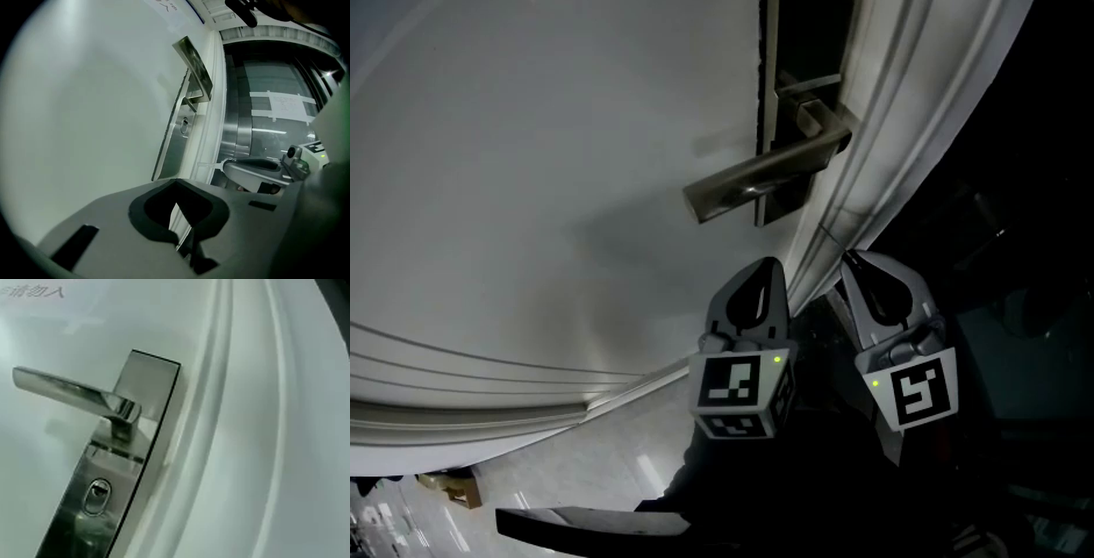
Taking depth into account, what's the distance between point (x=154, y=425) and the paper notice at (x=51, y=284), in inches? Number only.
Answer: 15.1
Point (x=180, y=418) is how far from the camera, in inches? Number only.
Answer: 10.3
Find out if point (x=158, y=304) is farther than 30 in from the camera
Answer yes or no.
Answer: No.
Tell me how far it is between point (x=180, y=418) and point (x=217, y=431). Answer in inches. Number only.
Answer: 2.0
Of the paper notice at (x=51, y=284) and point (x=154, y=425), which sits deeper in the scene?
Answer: paper notice at (x=51, y=284)
